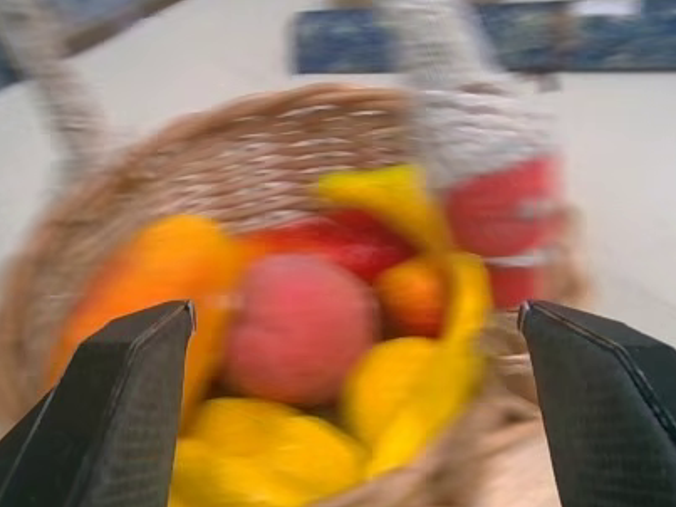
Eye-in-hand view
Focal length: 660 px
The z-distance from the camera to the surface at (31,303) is 221 millimetres.
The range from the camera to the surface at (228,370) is 218 millimetres.
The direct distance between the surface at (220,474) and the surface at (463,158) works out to 106 millimetres.
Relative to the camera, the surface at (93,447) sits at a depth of 62 millimetres.
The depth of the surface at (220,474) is 180 millimetres.
